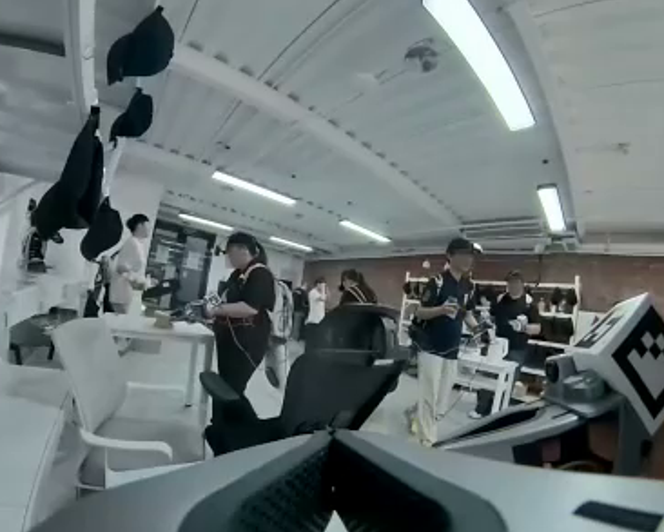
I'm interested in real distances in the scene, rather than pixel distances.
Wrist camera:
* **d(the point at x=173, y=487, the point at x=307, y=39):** 2.39m
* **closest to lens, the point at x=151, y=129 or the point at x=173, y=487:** the point at x=173, y=487
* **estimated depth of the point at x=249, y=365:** 1.60m
